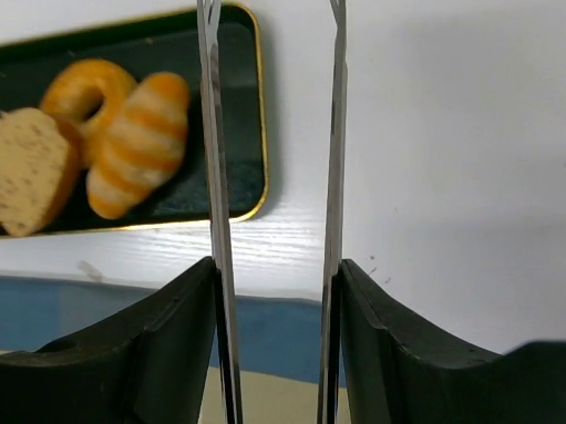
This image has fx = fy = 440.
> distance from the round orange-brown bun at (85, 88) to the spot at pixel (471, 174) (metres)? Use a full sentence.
The direct distance between the round orange-brown bun at (85, 88) and the spot at pixel (471, 174) works out to 0.324 m.
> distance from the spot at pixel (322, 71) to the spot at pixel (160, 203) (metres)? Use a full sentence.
The direct distance between the spot at pixel (322, 71) and the spot at pixel (160, 203) works out to 0.181 m.
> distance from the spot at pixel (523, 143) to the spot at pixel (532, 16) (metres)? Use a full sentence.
The direct distance between the spot at pixel (523, 143) and the spot at pixel (532, 16) works out to 0.098 m.
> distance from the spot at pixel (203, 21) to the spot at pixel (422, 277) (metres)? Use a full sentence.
The direct distance between the spot at pixel (203, 21) and the spot at pixel (422, 277) works out to 0.279 m.
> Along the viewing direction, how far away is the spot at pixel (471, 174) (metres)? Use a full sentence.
In camera coordinates, the spot at pixel (471, 174) has a depth of 0.330 m.
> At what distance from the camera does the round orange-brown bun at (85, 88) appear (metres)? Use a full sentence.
The camera sees the round orange-brown bun at (85, 88) at a depth of 0.370 m.
